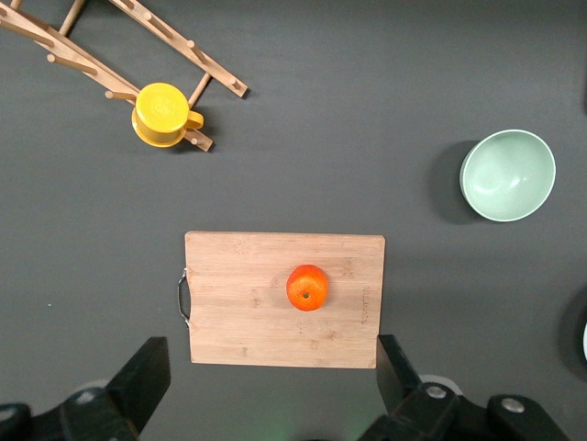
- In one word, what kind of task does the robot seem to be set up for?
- Tidying
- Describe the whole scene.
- A plain grey surface is seen from above, with a wooden cutting board holding a round orange fruit near the middle. A yellow mug sits by a wooden rack with pegs at the upper left, and a pale green bowl is on the right. Dark gripper parts show along the bottom edge.
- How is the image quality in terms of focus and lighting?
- Clear, with soft, fairly even light
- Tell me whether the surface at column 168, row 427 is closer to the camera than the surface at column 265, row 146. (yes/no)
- no
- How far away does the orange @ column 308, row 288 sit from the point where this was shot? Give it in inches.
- 21.4 inches
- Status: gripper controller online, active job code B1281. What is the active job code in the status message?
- The active job code is B1281.
